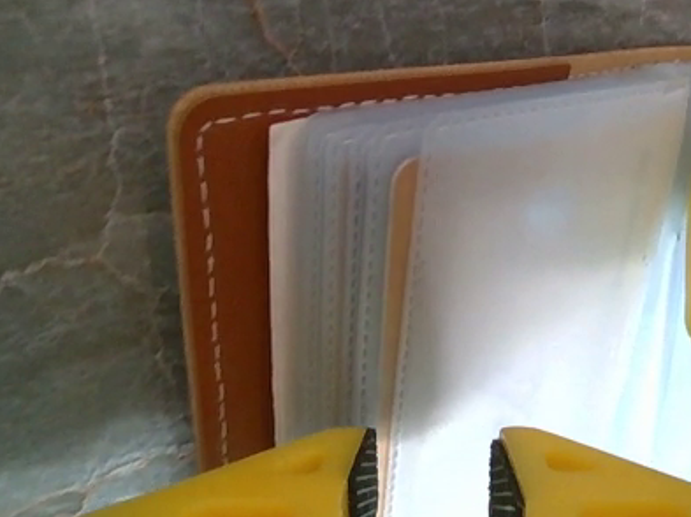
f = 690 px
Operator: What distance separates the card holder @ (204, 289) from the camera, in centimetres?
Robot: About 9.3cm.
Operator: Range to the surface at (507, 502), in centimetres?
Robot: About 8.3cm.
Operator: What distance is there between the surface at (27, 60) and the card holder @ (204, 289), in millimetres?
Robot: About 34mm.
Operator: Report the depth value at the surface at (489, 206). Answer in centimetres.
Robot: About 9.5cm.
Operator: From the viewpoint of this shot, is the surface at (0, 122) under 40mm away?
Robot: No.
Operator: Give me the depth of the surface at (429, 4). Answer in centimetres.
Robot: About 9.1cm.
